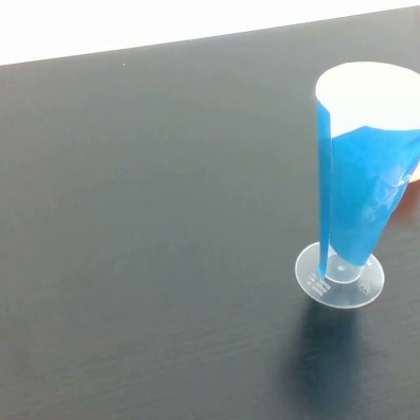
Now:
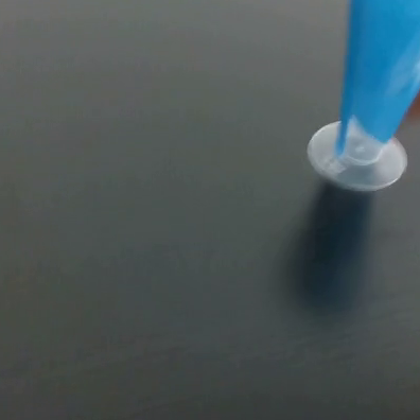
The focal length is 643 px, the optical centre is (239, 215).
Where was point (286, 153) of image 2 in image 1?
[274, 273]
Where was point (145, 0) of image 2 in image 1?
[138, 123]
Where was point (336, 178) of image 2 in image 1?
[321, 298]
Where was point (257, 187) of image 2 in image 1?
[247, 310]
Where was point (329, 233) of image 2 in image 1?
[316, 355]
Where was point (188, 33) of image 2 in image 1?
[178, 154]
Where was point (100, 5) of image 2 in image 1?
[96, 132]
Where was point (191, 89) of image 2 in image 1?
[183, 212]
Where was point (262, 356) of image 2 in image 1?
out of view
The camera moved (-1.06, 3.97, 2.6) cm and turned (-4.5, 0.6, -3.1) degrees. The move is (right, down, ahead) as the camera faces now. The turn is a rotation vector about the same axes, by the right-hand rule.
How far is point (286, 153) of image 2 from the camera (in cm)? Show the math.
Match in image 1: (274, 273)
Lens distortion: small
Without the rotation = (274, 273) rotated by (4.5, -0.6, 3.1) degrees = (265, 224)
Parallax in y = 224 − 153 = 71 px
Pixels from centre = 224 − 215 = 9 px
Depth = (focal length × move down − pixels from centre × move ahead) / parallax = (643 × 3.97 − 9 × 2.6) / 71 = (2552.71 − 23.4) / 71 = 2529.31 / 71 = 35.6 cm
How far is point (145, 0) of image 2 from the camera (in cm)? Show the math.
Match in image 1: (138, 123)
Lens distortion: small
Without the rotation = (138, 123) rotated by (4.5, -0.6, 3.1) degrees = (136, 65)
Parallax in y = 65 − 0 = 65 px
Pixels from centre = 65 − 215 = -150 px
Depth = (focal length × move down − pixels from centre × move ahead) / parallax = (643 × 3.97 − (-150) × 2.6) / 65 = (2552.71 − (-390)) / 65 = 2942.71 / 65 = 45.3 cm
